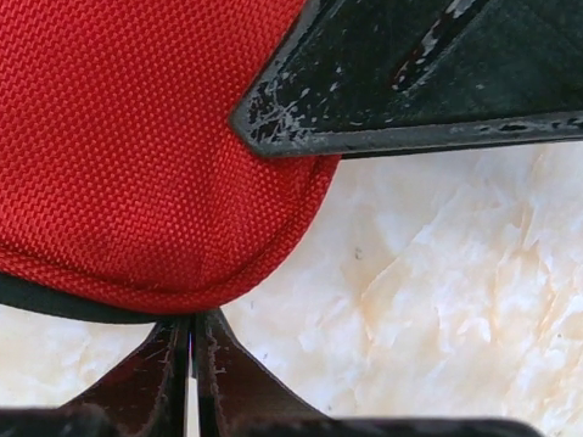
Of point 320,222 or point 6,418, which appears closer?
point 6,418

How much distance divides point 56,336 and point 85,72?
12.6 cm

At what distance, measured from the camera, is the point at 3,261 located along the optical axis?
0.115m

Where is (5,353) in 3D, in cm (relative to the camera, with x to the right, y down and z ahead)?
(-11.6, 5.5, 19.6)

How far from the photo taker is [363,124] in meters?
0.097

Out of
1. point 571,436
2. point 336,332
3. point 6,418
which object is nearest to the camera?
point 6,418

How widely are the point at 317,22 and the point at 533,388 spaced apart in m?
0.319

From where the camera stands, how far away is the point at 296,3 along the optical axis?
5.46 inches

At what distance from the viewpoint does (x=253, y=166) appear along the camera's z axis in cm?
13.3

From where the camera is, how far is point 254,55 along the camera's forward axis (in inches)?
5.31

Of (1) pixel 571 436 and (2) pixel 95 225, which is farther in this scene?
(1) pixel 571 436

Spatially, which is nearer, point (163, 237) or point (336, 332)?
point (163, 237)

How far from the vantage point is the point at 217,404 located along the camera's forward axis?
76 millimetres

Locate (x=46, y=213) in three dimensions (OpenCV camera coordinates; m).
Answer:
(-0.058, -0.001, 0.118)

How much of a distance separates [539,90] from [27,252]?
0.107m

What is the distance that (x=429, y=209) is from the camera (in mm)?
265

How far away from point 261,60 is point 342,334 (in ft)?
0.549

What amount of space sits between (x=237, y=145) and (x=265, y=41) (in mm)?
28

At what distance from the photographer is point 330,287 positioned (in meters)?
0.255

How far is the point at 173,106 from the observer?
5.07 inches

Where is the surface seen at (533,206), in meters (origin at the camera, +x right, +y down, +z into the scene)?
(0.123, -0.006, 0.294)

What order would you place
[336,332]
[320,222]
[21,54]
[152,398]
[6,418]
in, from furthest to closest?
1. [336,332]
2. [320,222]
3. [21,54]
4. [152,398]
5. [6,418]

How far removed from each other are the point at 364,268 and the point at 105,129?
0.164m
